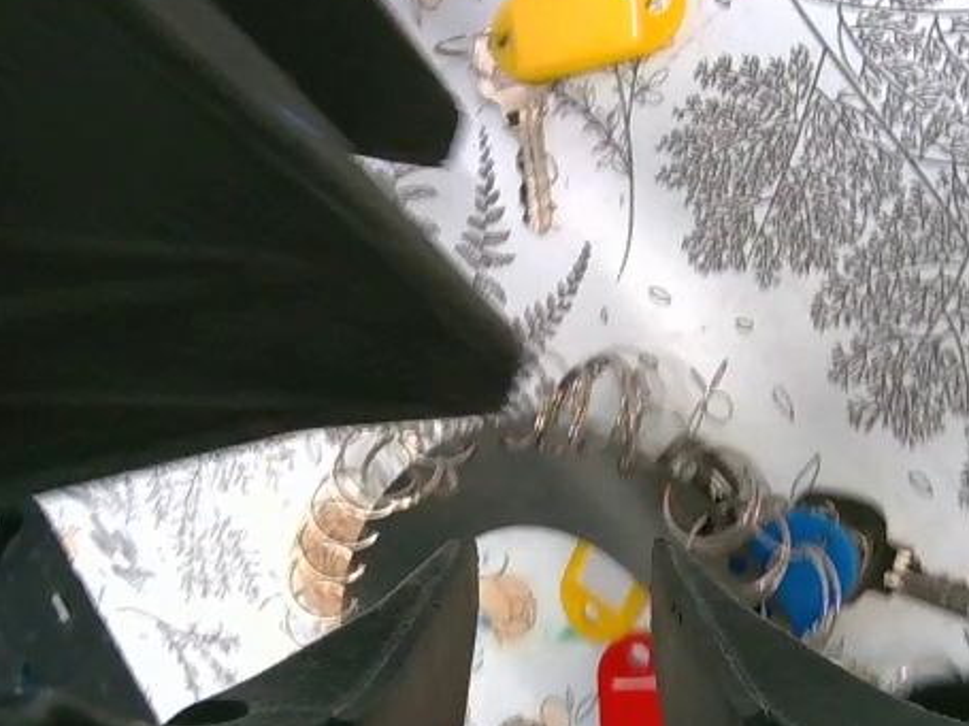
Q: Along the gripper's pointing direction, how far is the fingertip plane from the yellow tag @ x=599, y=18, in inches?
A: 4.6 inches.
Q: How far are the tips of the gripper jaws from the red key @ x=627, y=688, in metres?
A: 0.068 metres.
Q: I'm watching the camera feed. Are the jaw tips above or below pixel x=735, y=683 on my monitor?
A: Above.
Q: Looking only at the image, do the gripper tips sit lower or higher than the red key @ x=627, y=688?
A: Higher.
